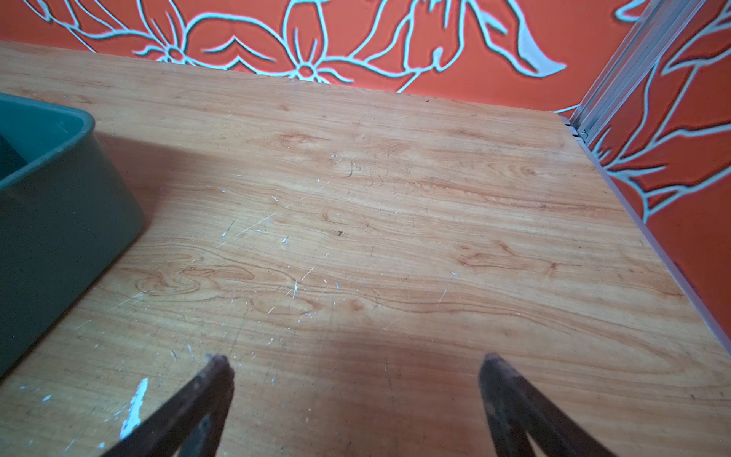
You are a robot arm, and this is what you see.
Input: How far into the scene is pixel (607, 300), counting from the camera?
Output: around 19.8 centimeters
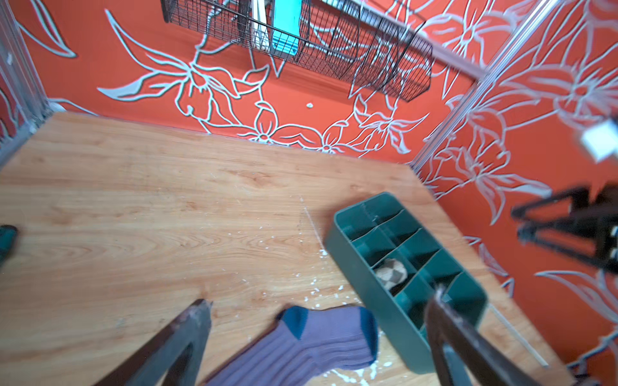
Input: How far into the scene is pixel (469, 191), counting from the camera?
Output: around 80.0 centimeters
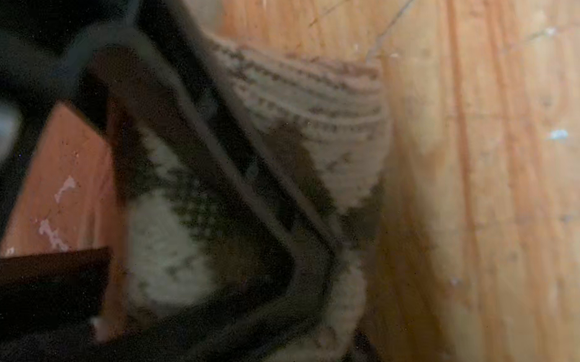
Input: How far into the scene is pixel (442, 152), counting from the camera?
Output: around 9.2 centimeters
